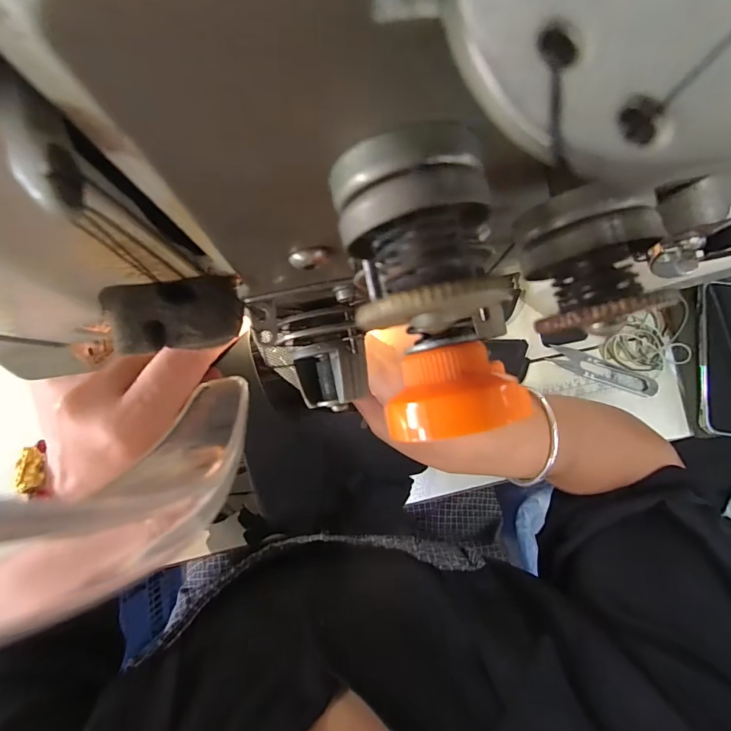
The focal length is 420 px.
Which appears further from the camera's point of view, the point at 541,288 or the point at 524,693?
the point at 541,288

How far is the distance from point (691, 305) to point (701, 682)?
0.378 metres

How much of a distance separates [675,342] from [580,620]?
0.339 metres

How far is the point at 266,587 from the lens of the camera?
0.304m

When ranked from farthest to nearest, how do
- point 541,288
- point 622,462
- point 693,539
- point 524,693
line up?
point 541,288, point 622,462, point 693,539, point 524,693

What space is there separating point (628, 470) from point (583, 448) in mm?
52

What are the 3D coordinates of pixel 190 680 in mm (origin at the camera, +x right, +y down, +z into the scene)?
(-101, 184, 252)

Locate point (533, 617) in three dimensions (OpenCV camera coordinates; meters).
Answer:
(0.102, 0.152, 0.254)

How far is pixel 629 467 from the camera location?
0.990ft

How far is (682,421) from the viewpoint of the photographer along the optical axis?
43.9 cm

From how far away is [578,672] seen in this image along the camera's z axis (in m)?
0.218

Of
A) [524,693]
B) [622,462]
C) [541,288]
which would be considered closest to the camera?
[524,693]

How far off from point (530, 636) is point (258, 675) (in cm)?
16.1

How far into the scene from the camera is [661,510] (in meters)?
0.271

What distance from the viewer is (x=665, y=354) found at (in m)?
0.446

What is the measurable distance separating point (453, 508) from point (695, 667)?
13.90 inches

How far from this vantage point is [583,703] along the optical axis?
20.6 cm

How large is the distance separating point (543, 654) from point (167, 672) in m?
0.219

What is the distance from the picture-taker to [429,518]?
55.0cm

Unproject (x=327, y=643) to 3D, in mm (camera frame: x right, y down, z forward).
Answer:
(-22, 168, 258)

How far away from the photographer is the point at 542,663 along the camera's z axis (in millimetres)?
227

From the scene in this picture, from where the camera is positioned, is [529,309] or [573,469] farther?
[529,309]

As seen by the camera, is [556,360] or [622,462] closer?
[622,462]
